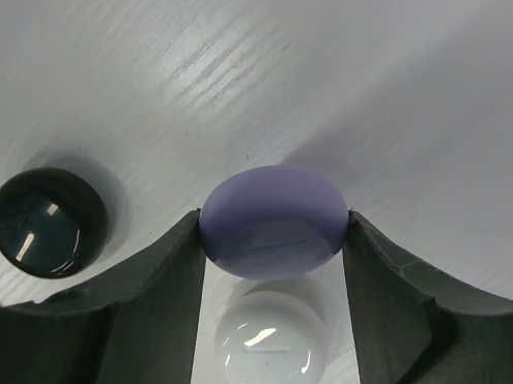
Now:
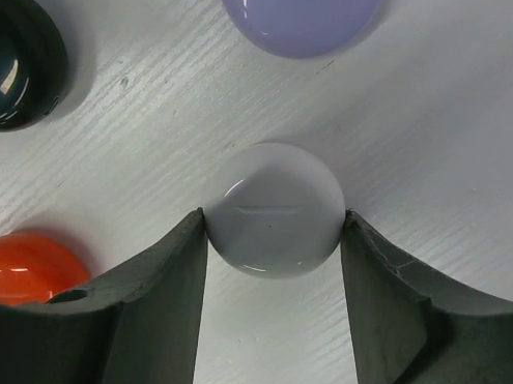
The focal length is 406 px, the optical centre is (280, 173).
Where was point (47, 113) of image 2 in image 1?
[95, 258]
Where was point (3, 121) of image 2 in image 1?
[61, 272]
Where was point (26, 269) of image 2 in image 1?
hidden
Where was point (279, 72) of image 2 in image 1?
hidden
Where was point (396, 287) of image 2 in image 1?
on the gripper
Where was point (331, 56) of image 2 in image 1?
hidden
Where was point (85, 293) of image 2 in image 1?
on the gripper
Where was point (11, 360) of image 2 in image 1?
on the gripper
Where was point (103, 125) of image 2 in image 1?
hidden
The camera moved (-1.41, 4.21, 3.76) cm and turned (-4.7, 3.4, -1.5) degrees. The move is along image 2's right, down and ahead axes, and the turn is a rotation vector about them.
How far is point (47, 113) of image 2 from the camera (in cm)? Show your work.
Match in image 1: (95, 258)
Lens distortion: small
Corrected for the turn = (95, 258) rotated by (4.7, -3.4, 1.5) degrees = (66, 220)
Parallax in y = 220 - 113 = 107 px
Pixels from centre = 220 - 173 = 47 px
Depth = (focal length * move down - pixels from centre * move ahead) / parallax = (406 * 4.21 - 47 * 3.76) / 107 = (1709.26 - 176.72) / 107 = 1532.54 / 107 = 14.3 cm
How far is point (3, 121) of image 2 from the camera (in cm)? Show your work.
Match in image 1: (61, 272)
Lens distortion: small
Corrected for the turn = (61, 272) rotated by (4.7, -3.4, 1.5) degrees = (31, 234)
Parallax in y = 234 - 121 = 113 px
Pixels from centre = 234 - 173 = 61 px
Depth = (focal length * move down - pixels from centre * move ahead) / parallax = (406 * 4.21 - 61 * 3.76) / 113 = (1709.26 - 229.36) / 113 = 1479.9 / 113 = 13.1 cm
